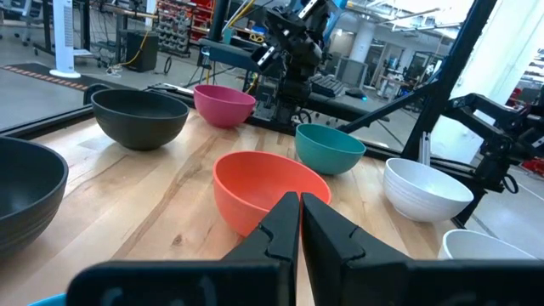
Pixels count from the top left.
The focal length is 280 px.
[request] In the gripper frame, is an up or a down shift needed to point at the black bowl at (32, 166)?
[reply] down
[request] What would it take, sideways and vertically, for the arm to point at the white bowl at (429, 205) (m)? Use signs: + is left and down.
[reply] (-0.239, +0.170)
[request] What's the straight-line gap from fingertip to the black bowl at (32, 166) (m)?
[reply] 0.299
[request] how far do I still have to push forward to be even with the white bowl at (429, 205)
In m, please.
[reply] 0.291
